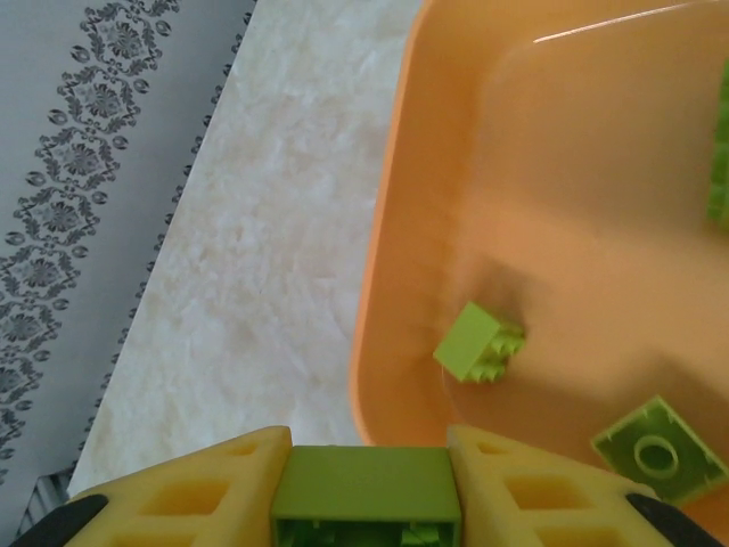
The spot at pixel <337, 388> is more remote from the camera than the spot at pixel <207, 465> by 211 mm.
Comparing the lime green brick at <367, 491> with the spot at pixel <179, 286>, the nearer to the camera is the lime green brick at <367, 491>.
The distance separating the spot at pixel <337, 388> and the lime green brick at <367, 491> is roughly 210 mm.
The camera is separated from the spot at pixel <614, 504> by 61 mm.
